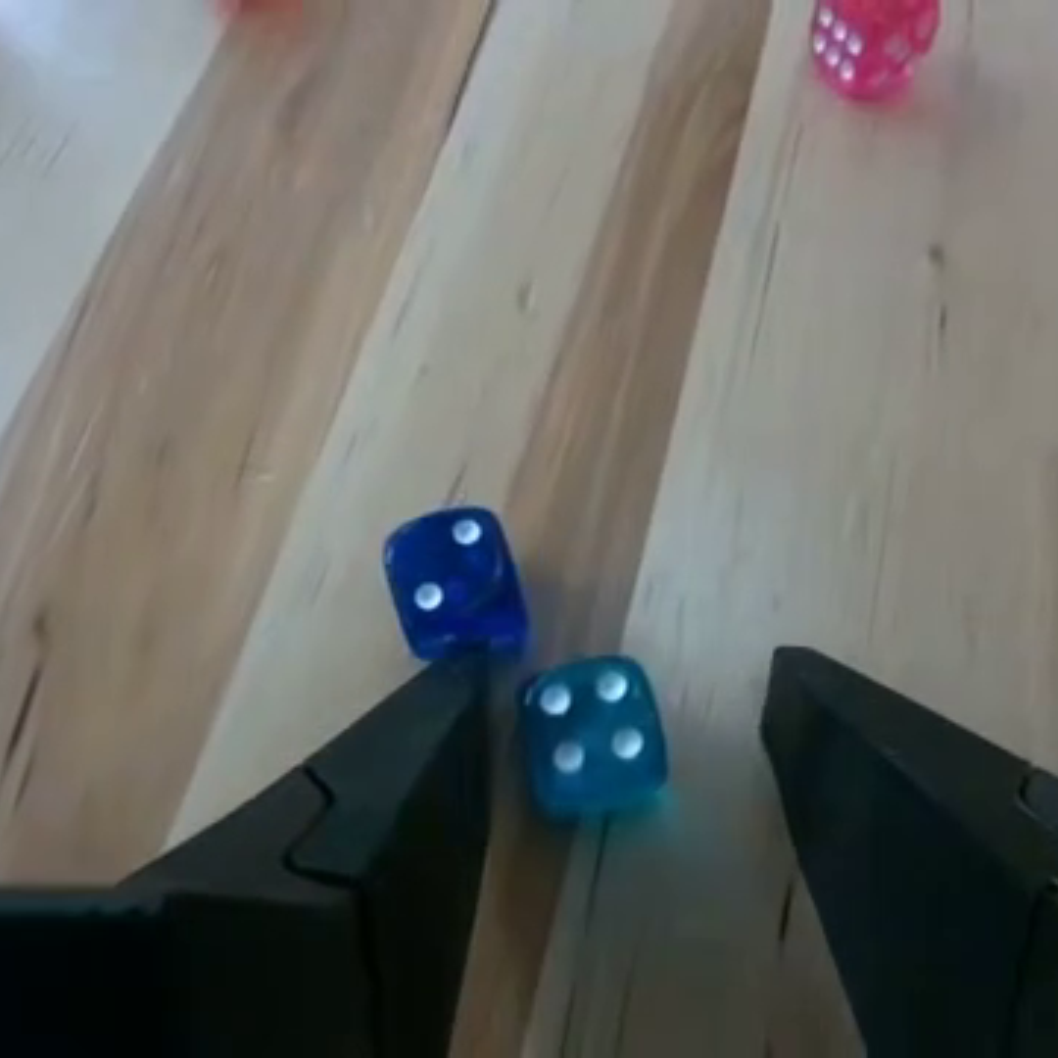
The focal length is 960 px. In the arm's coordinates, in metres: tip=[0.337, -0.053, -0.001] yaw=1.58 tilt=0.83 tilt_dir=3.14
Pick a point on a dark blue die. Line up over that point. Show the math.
Dark blue die: pixel (454, 583)
Going straight down, the gripper lands at: (632, 702)
Gap right in the picture ≈ -0.019 m
Gap up in the picture ≈ 0.005 m
Picture right, in the arm's axes = (cos(yaw), sin(yaw)) = (cos(1.58), sin(1.58)) = (-0.009, 1.000)
Picture up, in the arm's axes = (-sin(yaw), cos(yaw)) = (-1.000, -0.009)
Move = gap right × picture right + gap up × picture up = -0.019 × (-0.009, 1.000) + 0.005 × (-1.000, -0.009) = (-0.005, -0.019) m
Goal = tip + move = (0.337, -0.053) + (-0.005, -0.019) = (0.332, -0.072) m
Distance to move = √((-0.005)² + (-0.019)²) = 0.01965 m
Lined up already (within 0.02 m)? 0.01965 < 0.02, so yes
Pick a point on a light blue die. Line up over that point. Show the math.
Light blue die: pixel (598, 739)
Going straight down, the gripper lands at: (632, 702)
Gap right in the picture ≈ -0.005 m
Gap up in the picture ≈ -0.009 m
Picture right, in the arm's axes = (cos(yaw), sin(yaw)) = (cos(1.58), sin(1.58)) = (-0.009, 1.000)
Picture up, in the arm's axes = (-sin(yaw), cos(yaw)) = (-1.000, -0.009)
Move = gap right × picture right + gap up × picture up = -0.005 × (-0.009, 1.000) + (-0.009) × (-1.000, -0.009) = (0.009, -0.005) m
Goal = tip + move = (0.337, -0.053) + (0.009, -0.005) = (0.346, -0.058) m
Distance to move = √(0.009² + (-0.005)²) = 0.010 m
Lined up already (within 0.02 m)? 0.010 < 0.02, so yes
